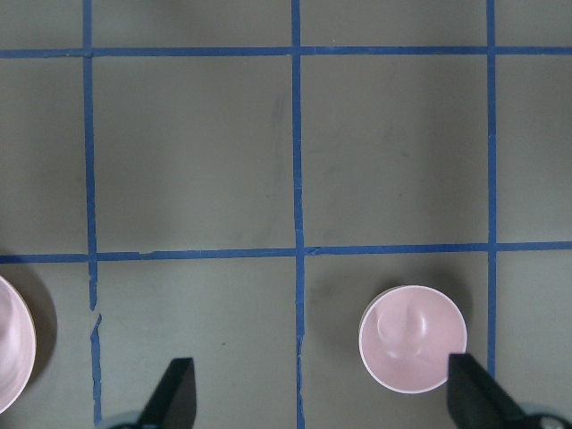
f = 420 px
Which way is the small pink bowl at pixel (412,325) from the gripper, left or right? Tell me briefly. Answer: Right.
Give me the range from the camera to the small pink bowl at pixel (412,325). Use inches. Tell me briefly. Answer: Approximately 19.7 in.
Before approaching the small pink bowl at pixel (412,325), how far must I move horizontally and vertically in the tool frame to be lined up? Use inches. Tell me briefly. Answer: Shift 5.3 in to the right and 4.3 in down.
